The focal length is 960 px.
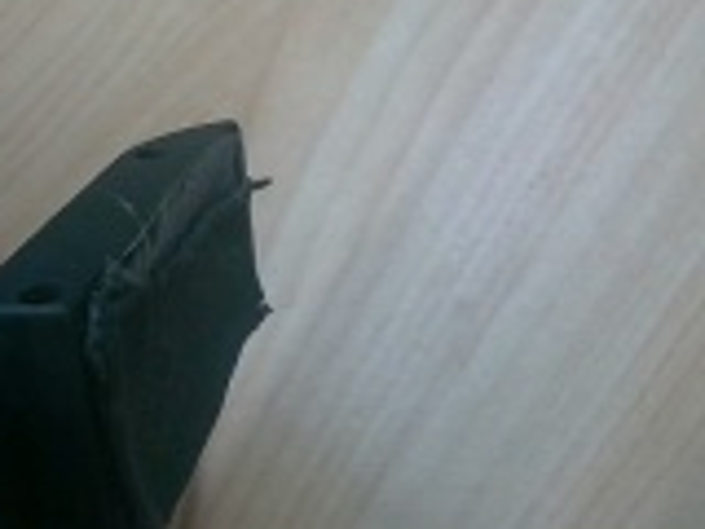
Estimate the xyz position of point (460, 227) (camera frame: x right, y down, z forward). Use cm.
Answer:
(2.2, -0.8, 19.2)

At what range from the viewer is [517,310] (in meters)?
0.181

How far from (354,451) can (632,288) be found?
60 millimetres

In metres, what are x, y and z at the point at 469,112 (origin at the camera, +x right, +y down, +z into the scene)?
(0.025, -0.033, 0.203)

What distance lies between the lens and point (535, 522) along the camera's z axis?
0.539ft

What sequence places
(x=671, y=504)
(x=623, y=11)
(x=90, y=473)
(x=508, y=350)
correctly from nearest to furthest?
(x=90, y=473), (x=671, y=504), (x=508, y=350), (x=623, y=11)

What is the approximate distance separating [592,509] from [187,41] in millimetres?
148

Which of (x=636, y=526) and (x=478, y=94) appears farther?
(x=478, y=94)

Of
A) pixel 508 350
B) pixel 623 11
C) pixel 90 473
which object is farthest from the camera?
pixel 623 11

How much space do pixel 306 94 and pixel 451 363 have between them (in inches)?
2.96

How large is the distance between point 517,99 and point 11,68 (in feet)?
0.440

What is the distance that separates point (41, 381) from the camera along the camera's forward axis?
73mm

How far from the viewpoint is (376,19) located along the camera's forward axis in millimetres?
223

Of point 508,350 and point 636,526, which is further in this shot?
point 508,350

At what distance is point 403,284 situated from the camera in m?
0.192

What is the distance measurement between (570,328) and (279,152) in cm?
7.9

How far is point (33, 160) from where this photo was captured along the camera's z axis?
0.240m

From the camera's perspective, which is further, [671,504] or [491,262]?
[491,262]

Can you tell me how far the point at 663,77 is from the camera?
0.625 feet

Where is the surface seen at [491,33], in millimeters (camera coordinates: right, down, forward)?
(31, -52, 210)

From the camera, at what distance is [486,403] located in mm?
176

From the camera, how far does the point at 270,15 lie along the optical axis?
23.5cm

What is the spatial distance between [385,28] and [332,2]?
0.017 m
